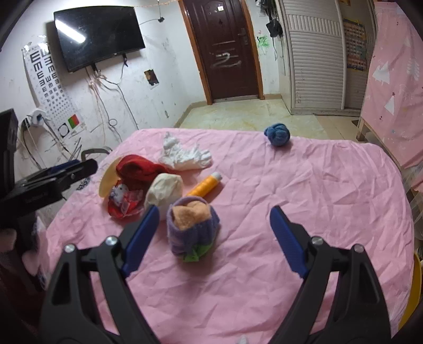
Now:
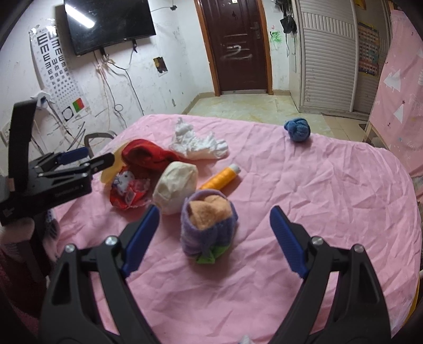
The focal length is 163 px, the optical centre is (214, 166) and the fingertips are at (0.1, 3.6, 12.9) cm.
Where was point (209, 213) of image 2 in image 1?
[188, 215]
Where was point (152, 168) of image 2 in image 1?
[143, 180]
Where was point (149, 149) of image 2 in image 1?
[140, 164]
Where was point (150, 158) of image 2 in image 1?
[141, 171]
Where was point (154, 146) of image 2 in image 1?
[144, 160]
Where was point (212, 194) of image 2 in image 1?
[194, 200]
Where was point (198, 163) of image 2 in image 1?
[184, 173]
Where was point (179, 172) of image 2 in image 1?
[165, 182]
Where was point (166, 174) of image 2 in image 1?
[154, 184]
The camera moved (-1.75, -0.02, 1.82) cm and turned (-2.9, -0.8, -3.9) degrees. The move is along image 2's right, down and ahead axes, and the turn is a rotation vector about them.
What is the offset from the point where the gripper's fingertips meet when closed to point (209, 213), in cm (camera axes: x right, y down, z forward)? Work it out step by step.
Match in image 1: (188, 215)
Lens distortion: small
Without the rotation = (188, 215) rotated by (2.9, 0.8, 3.9) degrees = (188, 204)
Parallax in x = 188 - 209 = -21 px
Pixels from centre = 188 - 214 = -26 px
Depth = (focal length · move right - pixels from centre · move ahead) / parallax = (163 · (-1.75) - (-26) · 1.82) / (-21) = (-285.25 - (-47.32)) / (-21) = -237.93 / (-21) = 11.3 cm
Right of the camera = (x - centre x) · depth / focal length = (209 - 214) · 11.3 / 163 = -0.3 cm
Down from the camera = (y - centre y) · depth / focal length = (213 - 166) · 11.3 / 163 = 3.3 cm
From the fingertips = (right, down, depth) - fingertips = (-0.3, 3.3, 11.3) - (0.1, 3.6, 12.9) = (-0.4, -0.3, -1.6) cm
Would closing now pinch that exact spot? yes
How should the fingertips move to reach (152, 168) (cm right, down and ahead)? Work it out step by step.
Match in image 1: (143, 180)
Lens distortion: small
Without the rotation = (143, 180) rotated by (2.9, 0.8, 3.9) degrees = (145, 167)
Parallax in x = 145 - 152 = -7 px, too small to triangulate
Estimated depth ≈ 18.2 cm
Right of the camera ≈ -7.3 cm
Down from the camera ≈ 0.2 cm
From the fingertips = (right, down, depth) - fingertips = (-7.3, 0.2, 18.2) - (0.1, 3.6, 12.9) = (-7.4, -3.4, 5.3) cm
Would closing now pinch that exact spot? no
